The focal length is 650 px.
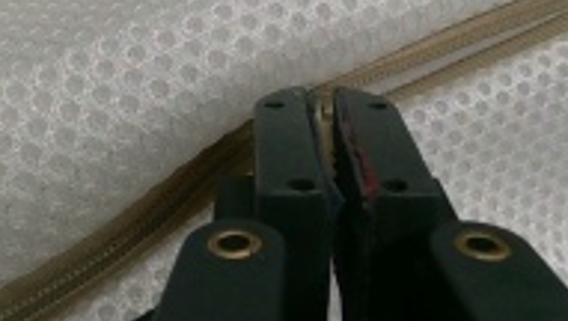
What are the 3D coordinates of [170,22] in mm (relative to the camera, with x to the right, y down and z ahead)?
(-17, -21, 97)

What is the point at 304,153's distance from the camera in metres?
0.083

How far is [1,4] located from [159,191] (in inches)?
2.15

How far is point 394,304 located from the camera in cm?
7.7

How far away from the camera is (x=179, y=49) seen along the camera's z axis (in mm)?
96

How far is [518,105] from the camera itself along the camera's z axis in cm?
12.4

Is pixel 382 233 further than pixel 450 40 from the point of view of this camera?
No

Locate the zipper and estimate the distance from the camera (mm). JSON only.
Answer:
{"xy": [518, 25], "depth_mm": 129}

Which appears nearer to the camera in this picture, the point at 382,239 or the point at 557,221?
the point at 382,239

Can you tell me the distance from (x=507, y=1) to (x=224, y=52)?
6.0 cm

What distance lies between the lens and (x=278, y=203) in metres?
0.074

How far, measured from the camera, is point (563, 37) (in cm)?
13.2

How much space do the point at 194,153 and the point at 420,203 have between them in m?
0.039

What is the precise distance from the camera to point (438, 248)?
0.231 feet

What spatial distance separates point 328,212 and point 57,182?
40 mm

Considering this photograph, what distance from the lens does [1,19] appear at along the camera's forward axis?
0.114m

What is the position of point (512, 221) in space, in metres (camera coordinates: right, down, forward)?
(0.044, 0.012, 0.128)
